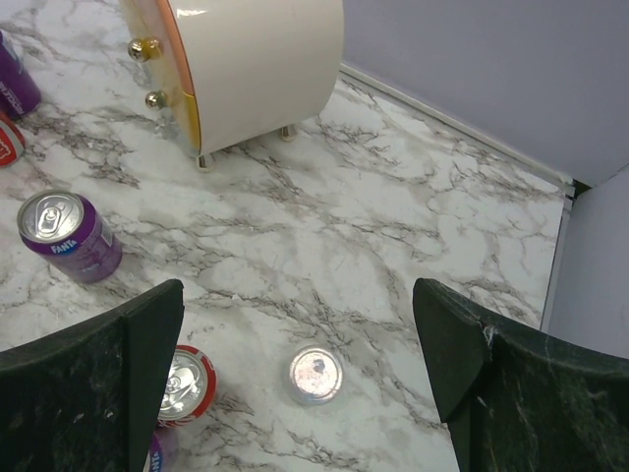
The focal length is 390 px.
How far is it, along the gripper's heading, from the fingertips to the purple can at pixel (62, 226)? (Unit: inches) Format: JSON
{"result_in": 6}

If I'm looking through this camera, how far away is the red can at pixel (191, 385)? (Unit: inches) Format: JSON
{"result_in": 12}

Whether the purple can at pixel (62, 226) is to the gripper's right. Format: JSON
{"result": false}

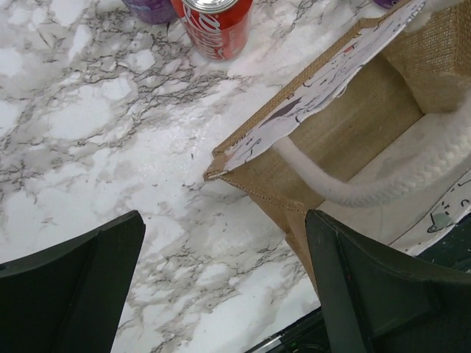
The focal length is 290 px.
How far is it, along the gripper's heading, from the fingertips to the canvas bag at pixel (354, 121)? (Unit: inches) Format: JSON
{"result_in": 7}

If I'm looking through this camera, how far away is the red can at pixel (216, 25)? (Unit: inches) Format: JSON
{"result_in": 8}

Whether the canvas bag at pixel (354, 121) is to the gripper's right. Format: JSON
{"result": true}

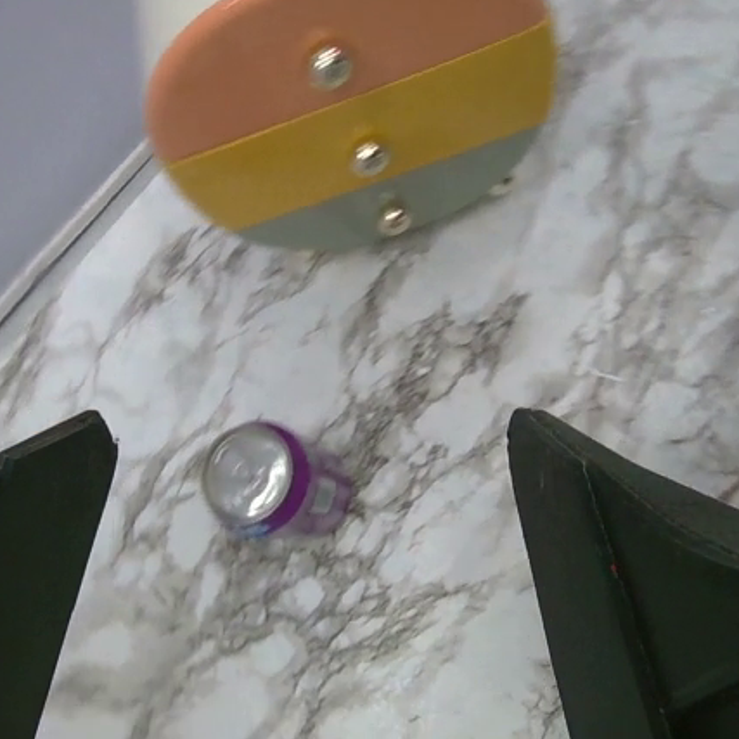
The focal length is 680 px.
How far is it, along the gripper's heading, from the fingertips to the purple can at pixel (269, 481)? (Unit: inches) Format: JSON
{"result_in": 4}

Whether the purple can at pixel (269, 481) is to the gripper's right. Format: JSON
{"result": false}

